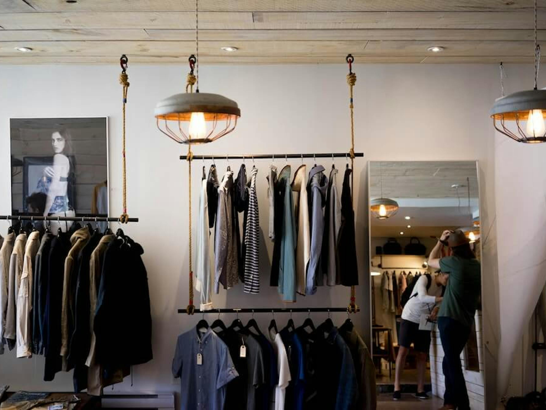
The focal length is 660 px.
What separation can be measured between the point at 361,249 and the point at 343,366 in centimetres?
89

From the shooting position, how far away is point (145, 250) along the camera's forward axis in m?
4.63

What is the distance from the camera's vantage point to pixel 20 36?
3987 millimetres

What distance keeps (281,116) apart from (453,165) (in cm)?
124

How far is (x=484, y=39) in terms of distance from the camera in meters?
4.06

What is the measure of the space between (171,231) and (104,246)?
1.86ft

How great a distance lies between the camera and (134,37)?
400 cm

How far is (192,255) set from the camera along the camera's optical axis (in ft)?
15.1

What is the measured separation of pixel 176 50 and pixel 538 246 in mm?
2679

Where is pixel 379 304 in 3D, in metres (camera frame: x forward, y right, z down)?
(4.46, 0.72, 0.68)

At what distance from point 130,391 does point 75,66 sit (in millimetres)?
2306

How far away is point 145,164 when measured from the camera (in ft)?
15.2

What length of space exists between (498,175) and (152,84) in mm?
2506

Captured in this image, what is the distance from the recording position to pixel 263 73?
4653 mm

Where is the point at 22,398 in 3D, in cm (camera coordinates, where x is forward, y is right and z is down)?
(424, -160, 124)

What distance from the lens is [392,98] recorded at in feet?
15.2

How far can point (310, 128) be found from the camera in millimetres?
4623

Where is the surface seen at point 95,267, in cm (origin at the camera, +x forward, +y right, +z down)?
(412, -110, 39)
